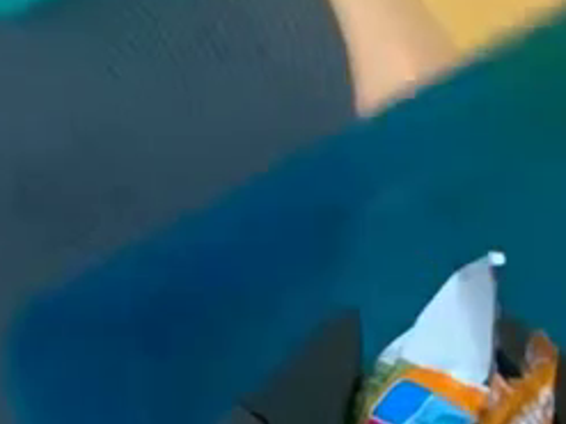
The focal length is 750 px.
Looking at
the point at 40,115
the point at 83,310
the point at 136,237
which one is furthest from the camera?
the point at 40,115

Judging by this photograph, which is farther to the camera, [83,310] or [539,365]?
[83,310]

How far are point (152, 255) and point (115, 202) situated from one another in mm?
81

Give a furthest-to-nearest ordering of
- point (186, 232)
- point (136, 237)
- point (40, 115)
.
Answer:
point (40, 115), point (136, 237), point (186, 232)

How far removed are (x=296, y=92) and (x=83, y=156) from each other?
111mm

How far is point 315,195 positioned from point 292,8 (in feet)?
0.347

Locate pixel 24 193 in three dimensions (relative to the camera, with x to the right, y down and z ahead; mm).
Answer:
(-127, -9, 374)

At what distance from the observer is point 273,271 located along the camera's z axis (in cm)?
31.6

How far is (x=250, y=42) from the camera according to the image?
13.71 inches

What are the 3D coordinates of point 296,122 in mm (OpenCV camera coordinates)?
(7, -40, 330)

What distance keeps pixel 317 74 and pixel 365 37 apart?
27 mm

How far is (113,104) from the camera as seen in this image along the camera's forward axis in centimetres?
36.8

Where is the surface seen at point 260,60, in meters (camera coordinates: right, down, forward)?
(-0.010, -0.070, 0.344)

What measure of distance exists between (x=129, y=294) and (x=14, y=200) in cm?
10.8

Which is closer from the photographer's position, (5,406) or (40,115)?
(5,406)

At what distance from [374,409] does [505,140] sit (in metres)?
0.228

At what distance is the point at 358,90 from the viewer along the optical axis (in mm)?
325

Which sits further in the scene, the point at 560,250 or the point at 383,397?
the point at 560,250

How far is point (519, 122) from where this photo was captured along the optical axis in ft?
0.910

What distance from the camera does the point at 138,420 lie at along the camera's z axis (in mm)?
320

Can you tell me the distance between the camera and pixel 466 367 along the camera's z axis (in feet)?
0.245

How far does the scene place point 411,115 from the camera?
0.856 ft

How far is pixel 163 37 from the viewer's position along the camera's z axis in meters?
0.367
